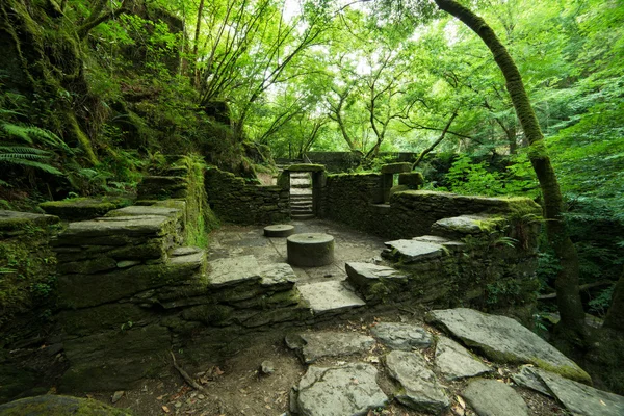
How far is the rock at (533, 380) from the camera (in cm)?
175.2
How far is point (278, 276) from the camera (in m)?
2.27
